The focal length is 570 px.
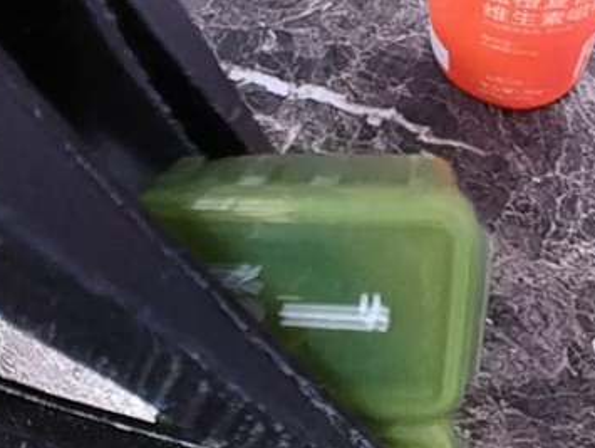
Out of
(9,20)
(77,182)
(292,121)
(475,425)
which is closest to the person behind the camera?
(77,182)

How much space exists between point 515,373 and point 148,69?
0.430ft

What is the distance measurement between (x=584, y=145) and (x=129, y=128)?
141 mm

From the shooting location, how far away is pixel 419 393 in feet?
0.20

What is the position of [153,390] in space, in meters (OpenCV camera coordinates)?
(-0.014, 0.016, 0.053)

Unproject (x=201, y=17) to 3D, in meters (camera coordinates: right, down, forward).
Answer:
(-0.037, -0.079, 0.209)

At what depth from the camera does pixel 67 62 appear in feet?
0.28

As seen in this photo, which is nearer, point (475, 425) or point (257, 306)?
point (257, 306)

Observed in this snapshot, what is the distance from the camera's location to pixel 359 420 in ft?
0.21

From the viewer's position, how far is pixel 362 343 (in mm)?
61

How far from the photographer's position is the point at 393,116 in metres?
0.18

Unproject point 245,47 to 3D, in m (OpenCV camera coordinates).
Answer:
(-0.019, -0.064, 0.201)

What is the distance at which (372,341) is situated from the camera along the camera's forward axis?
0.06 m

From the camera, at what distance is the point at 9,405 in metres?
0.07

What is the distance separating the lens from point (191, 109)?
0.09 m

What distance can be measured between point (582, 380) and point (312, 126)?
0.12m

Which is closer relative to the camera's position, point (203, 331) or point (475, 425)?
point (203, 331)

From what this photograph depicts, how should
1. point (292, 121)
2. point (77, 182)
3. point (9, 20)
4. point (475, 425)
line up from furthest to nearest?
point (292, 121) > point (475, 425) > point (9, 20) > point (77, 182)

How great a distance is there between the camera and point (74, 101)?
86 millimetres

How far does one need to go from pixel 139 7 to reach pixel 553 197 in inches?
5.26

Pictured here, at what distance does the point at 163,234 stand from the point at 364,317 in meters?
0.02

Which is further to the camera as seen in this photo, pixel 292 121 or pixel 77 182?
pixel 292 121
